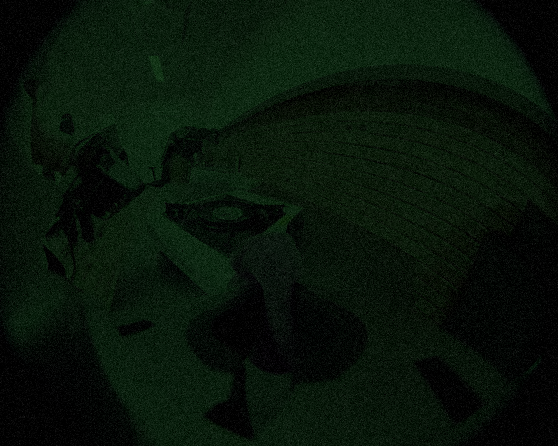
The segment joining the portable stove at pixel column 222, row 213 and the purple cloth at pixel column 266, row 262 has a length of 22.4 centimetres.
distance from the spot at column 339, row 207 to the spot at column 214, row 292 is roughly 64.5 centimetres
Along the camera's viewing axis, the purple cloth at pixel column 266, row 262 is 9.9 centimetres out.
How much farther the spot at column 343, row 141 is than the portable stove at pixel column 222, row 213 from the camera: 27.1 centimetres.
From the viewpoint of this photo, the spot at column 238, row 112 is 124.2 centimetres away.
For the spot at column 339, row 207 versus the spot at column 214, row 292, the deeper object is the spot at column 339, row 207.
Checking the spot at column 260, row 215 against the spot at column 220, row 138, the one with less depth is the spot at column 260, row 215.
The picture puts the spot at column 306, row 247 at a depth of 36.1 centimetres.
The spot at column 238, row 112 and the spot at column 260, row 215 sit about 160.7 centimetres from each other.
